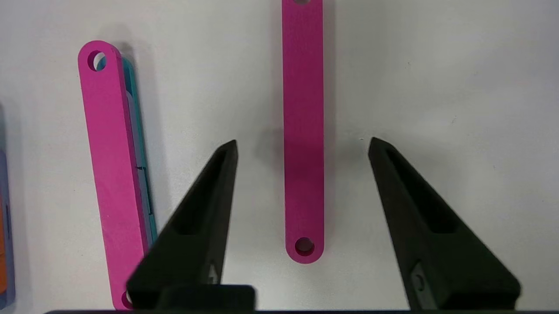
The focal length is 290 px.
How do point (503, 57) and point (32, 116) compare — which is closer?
point (503, 57)

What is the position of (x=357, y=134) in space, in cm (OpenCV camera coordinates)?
(3.5, -1.2, 13.1)

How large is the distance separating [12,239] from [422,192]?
0.203m

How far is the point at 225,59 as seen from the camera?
0.135m

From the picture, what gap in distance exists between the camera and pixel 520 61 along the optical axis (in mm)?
123

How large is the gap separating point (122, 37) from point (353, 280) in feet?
0.537

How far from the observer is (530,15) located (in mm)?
122

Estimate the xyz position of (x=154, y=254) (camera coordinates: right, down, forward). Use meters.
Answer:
(-0.035, 0.026, 0.078)

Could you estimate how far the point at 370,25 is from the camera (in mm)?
128

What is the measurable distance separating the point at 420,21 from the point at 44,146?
0.195 m

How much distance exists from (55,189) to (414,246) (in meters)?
0.171

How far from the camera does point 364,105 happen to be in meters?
0.130

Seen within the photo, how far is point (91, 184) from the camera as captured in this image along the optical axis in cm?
14.5

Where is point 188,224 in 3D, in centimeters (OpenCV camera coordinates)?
(-3.0, 2.0, 9.0)

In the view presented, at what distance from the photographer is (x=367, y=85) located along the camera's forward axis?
0.130 meters

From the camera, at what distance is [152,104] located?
14.0 cm

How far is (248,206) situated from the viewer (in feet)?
0.451

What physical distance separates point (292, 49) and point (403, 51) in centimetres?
5.0

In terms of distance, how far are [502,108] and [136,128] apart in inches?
6.61
